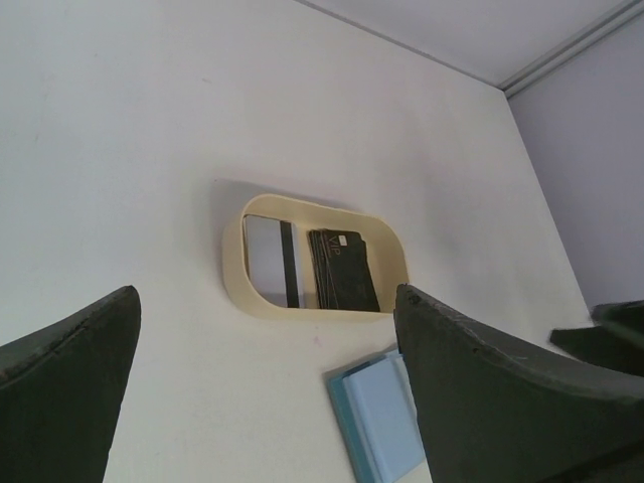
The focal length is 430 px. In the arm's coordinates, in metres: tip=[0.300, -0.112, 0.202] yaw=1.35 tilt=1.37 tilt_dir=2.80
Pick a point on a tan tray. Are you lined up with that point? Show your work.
Tan tray: pixel (314, 216)
Going straight down, the gripper lands at: (122, 375)
Offset right in the image ≈ 0.156 m
Offset up in the image ≈ 0.159 m
Image right, in the arm's axes = (cos(yaw), sin(yaw)) = (cos(1.35), sin(1.35)) = (0.219, 0.976)
Image up, in the arm's axes = (-sin(yaw), cos(yaw)) = (-0.976, 0.219)
Move = offset right × image right + offset up × image up = 0.156 × (0.219, 0.976) + 0.159 × (-0.976, 0.219) = (-0.121, 0.187) m
Target = tip + move = (0.300, -0.112) + (-0.121, 0.187) = (0.179, 0.075) m
Distance to move = √((-0.121)² + 0.187²) = 0.223 m
Lined up (within 0.02 m)? 0.223 ≥ 0.02, so no
